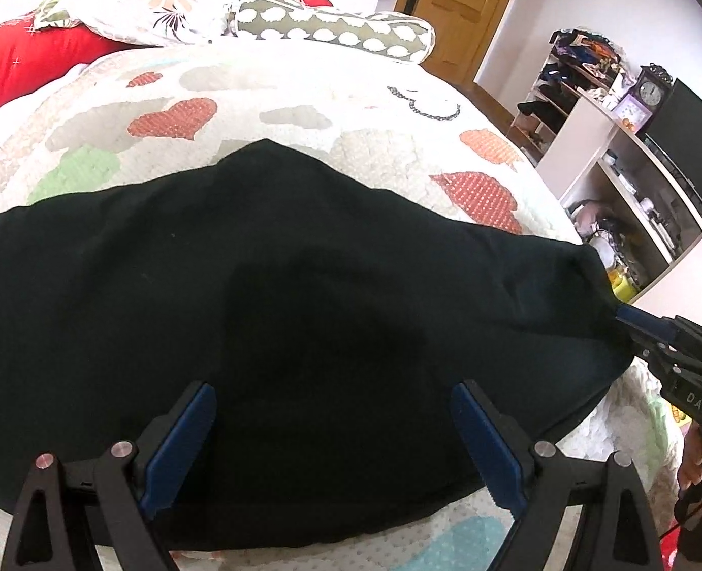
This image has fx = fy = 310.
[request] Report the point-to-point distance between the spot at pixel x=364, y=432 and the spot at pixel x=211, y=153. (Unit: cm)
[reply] That's roughly 22.6 cm.
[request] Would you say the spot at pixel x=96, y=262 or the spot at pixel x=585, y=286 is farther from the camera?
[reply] the spot at pixel x=585, y=286
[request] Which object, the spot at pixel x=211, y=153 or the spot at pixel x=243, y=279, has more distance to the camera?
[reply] That's the spot at pixel x=211, y=153.
